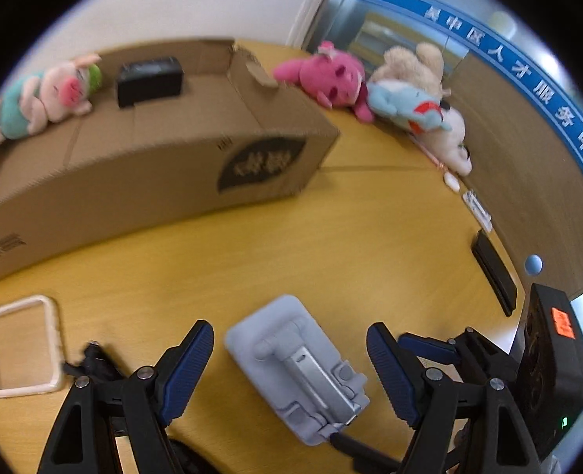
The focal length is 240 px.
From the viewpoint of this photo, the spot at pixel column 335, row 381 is 141 mm away.
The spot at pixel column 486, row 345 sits 137 mm from the camera.
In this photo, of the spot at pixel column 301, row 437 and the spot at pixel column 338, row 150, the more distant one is the spot at pixel column 338, row 150.
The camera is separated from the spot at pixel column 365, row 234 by 265 mm.
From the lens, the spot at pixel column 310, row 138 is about 183 mm away.
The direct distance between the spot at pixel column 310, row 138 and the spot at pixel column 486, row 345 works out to 228 mm.
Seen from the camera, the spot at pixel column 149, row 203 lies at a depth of 158 mm.
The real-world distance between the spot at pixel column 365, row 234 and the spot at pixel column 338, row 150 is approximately 155 mm.
